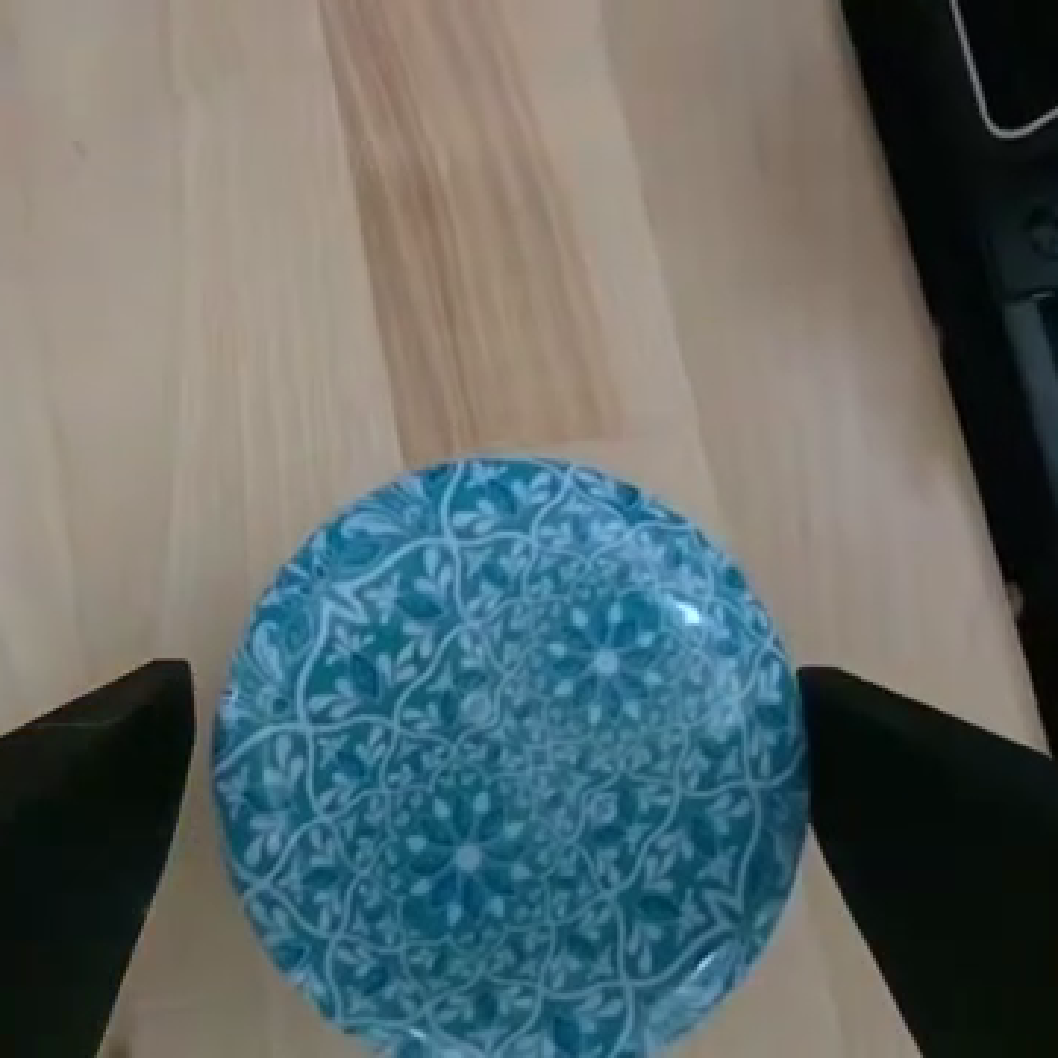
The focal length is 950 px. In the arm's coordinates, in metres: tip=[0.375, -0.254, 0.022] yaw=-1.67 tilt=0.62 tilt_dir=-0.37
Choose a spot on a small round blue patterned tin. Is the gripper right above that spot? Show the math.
Small round blue patterned tin: at (512, 768)
Going straight down, the gripper lands at: (487, 704)
Offset right in the picture: about 0.000 m
Offset up in the picture: about -0.008 m
Picture right, in the arm's axes = (cos(yaw), sin(yaw)) = (cos(-1.67), sin(-1.67)) = (-0.099, -0.995)
Picture up, in the arm's axes = (-sin(yaw), cos(yaw)) = (0.995, -0.099)
Move = offset right * picture right + offset up * picture up = 0.000 * (-0.099, -0.995) + (-0.008) * (0.995, -0.099) = (-0.008, 0.001) m
Goal = tip + move = (0.375, -0.254) + (-0.008, 0.001) = (0.367, -0.253) m
Length of the move = sqrt((-0.008)^2 + 0.001^2) = 0.008 m
Lined up (within 0.02 m)? 0.008 < 0.02, so yes
